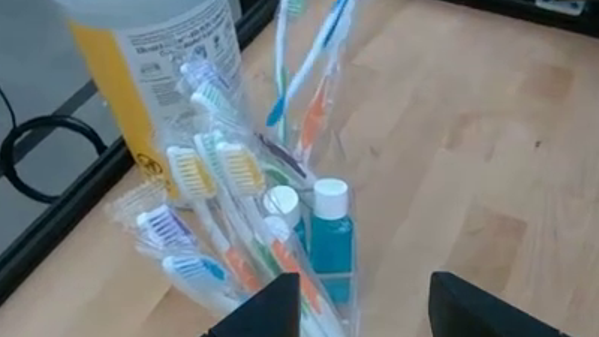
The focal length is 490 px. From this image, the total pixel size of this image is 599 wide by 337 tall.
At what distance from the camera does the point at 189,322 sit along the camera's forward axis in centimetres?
36.3

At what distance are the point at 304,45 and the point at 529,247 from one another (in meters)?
0.328

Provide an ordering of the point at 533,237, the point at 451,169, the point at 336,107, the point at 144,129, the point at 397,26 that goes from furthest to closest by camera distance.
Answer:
the point at 397,26 > the point at 336,107 > the point at 451,169 > the point at 533,237 > the point at 144,129

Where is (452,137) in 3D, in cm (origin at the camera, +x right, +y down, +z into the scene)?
(14.7, -3.0, 46.1)

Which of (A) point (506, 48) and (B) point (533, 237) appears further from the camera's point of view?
(A) point (506, 48)

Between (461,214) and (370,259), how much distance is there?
0.089m

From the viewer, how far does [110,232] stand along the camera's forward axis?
422 mm

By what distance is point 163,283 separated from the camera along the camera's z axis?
15.19 inches

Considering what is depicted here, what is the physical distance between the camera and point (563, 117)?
465 mm

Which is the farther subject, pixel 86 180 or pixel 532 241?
pixel 86 180

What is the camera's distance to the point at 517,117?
470mm

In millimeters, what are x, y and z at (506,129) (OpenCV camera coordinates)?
(199, -37, 461)

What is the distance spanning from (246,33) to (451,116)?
9.86 inches

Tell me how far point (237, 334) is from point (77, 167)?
1.684m

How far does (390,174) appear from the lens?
1.437 ft

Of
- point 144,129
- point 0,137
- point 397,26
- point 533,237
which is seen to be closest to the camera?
point 144,129

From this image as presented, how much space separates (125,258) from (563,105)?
0.436 meters

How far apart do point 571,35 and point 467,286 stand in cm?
55.3

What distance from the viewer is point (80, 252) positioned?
41.1 cm

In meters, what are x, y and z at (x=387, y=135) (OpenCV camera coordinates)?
(0.085, -0.031, 0.469)

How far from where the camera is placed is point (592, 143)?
443mm

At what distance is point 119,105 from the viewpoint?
343 mm

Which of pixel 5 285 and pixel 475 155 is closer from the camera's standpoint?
pixel 5 285
